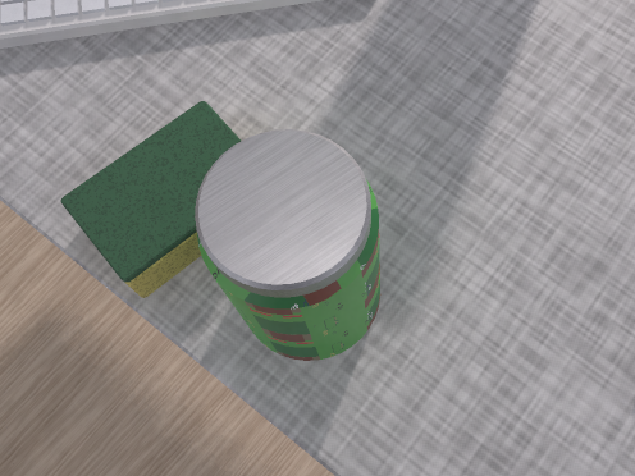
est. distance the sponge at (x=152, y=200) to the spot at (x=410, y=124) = 7.1 in
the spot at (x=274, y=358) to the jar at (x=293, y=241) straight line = 5.8 in
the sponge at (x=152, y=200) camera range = 17.8 in
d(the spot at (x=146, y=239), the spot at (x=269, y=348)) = 3.9 in
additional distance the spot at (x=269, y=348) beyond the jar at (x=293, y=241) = 4.7 in
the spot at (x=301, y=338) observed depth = 15.3 in
